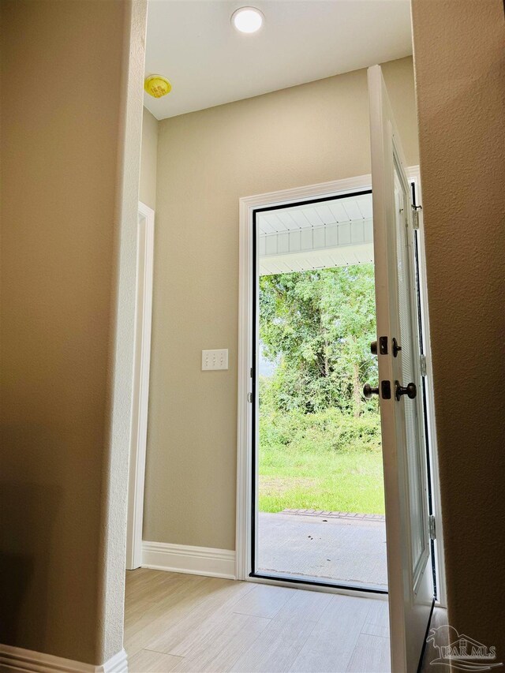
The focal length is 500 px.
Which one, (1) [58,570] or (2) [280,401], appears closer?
(1) [58,570]

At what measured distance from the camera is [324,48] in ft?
8.27

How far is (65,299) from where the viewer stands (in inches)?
63.3

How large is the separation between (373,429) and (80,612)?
5.56 metres

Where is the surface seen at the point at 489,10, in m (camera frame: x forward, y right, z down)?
(1.26, 0.60, -0.82)

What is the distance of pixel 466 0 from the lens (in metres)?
1.29

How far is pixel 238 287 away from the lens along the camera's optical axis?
2.72 meters

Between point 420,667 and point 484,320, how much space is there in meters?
1.11

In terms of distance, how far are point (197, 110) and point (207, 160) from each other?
34cm

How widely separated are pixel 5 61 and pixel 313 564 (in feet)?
9.61

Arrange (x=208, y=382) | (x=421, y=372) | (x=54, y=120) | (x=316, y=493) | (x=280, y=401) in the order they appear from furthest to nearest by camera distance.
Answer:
(x=280, y=401) > (x=316, y=493) > (x=208, y=382) > (x=421, y=372) > (x=54, y=120)

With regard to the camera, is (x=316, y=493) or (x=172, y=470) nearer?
(x=172, y=470)

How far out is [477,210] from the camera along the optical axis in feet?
3.86

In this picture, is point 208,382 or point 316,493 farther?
point 316,493

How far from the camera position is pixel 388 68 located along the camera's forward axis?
2.60m

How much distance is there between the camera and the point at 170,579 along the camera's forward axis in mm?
2479

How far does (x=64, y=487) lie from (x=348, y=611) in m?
1.30

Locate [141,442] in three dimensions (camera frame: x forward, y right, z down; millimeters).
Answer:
(2754, -608, 580)

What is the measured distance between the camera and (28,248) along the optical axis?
1.70 m

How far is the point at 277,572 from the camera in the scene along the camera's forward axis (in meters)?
2.65

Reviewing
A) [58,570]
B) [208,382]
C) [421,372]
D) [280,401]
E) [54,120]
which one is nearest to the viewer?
[58,570]

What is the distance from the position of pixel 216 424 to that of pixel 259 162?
1.47 m

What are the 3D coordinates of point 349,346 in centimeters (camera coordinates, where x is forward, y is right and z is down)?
(708, 136, 14)
